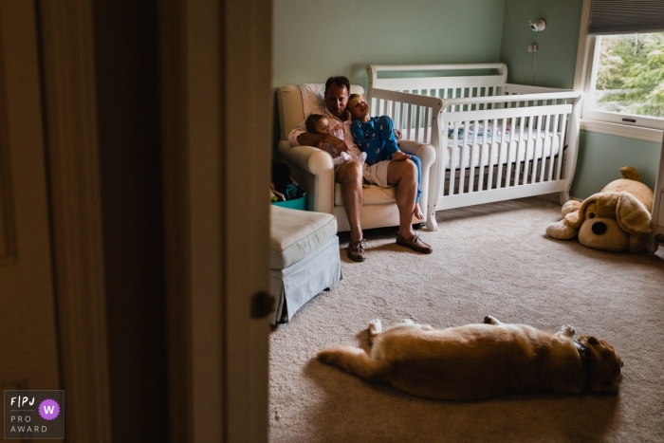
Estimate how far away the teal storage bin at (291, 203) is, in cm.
352.6
